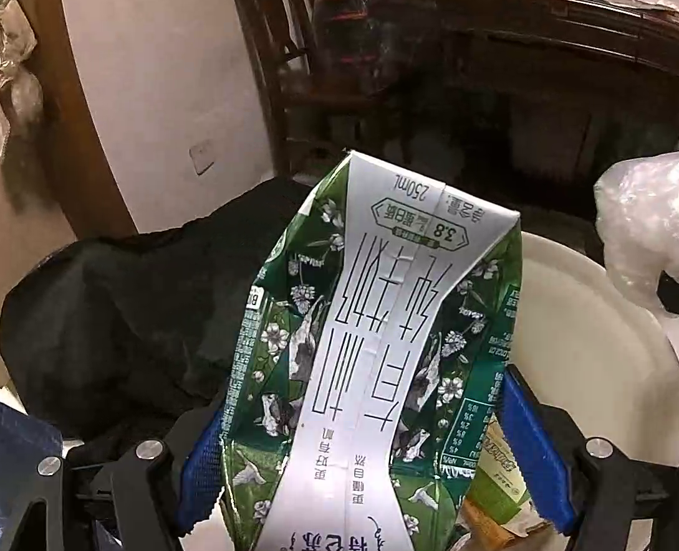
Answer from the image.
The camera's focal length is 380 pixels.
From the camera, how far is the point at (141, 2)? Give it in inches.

26.3 in

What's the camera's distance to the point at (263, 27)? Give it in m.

1.053 m

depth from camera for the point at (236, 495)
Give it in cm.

7.9 cm

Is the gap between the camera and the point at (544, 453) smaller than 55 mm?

no

